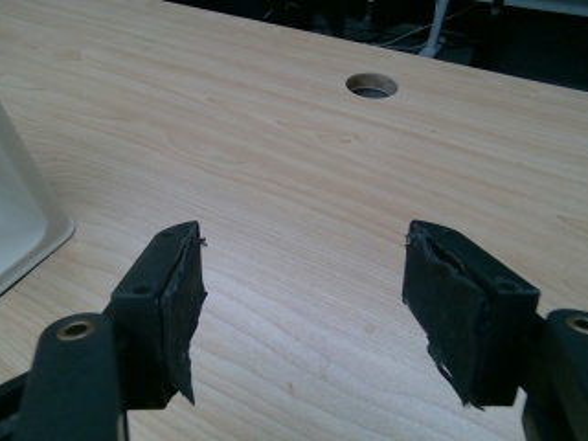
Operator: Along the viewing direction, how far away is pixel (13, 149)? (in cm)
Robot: 20.0 cm
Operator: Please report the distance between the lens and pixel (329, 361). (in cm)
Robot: 20.2 cm
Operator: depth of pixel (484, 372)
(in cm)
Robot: 7.5 cm
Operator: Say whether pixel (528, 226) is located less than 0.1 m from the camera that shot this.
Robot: no
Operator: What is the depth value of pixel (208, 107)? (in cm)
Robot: 35.9 cm
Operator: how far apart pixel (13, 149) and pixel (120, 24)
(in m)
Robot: 0.359 m
